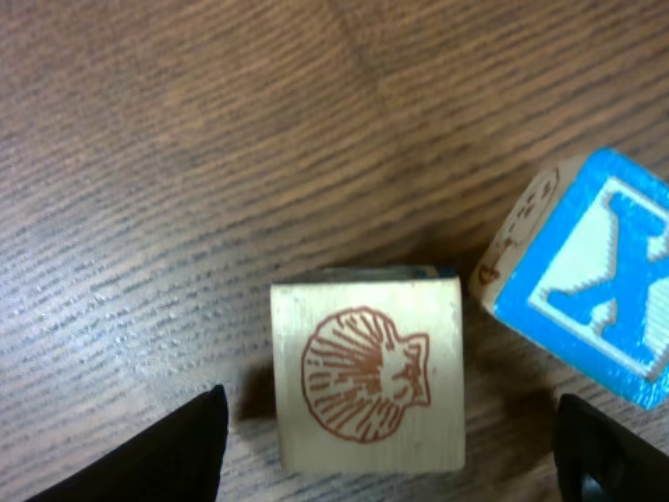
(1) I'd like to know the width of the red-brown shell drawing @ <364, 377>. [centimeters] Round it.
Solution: 2cm
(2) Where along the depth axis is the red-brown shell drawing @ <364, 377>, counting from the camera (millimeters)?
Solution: 69mm
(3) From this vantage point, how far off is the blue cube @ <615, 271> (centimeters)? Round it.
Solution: 7cm
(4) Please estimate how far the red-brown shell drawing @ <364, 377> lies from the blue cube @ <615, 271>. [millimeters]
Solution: 41mm
